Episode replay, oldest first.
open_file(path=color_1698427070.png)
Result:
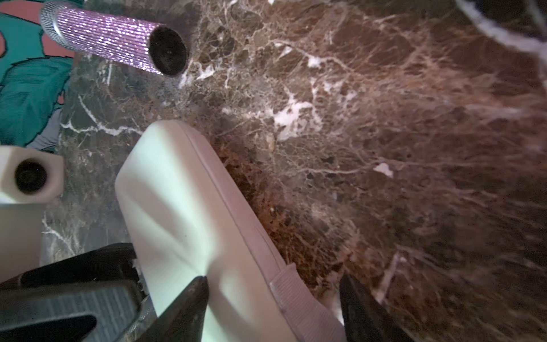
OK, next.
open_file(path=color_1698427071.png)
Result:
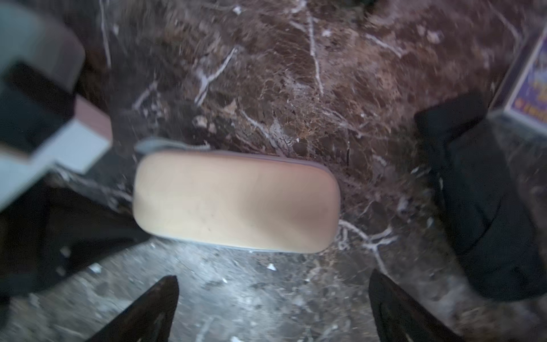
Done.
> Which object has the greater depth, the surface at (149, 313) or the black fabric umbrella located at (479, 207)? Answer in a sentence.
The black fabric umbrella located at (479, 207), it's more distant.
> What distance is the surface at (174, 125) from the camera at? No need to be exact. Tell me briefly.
Estimated at 8 inches.
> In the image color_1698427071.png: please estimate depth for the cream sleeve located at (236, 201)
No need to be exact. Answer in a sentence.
I'd say 6 inches.
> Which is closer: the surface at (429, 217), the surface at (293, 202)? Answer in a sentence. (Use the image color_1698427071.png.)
The surface at (293, 202) is nearer.
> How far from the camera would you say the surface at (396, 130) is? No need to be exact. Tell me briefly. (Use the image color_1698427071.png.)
Roughly 8 inches from the viewpoint.
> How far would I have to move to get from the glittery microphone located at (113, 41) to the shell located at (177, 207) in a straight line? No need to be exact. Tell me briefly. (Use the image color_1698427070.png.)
About 7 inches, straight-line.
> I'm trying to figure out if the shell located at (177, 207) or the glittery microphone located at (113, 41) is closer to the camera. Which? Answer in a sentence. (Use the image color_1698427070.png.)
It's the shell.
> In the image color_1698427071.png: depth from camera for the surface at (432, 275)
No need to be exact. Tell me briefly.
Looks like 7 inches.
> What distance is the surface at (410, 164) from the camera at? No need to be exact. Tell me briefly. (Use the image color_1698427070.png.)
4 inches from the camera.
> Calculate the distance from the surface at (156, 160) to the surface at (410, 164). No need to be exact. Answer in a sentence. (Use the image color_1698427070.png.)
That's roughly 6 inches.
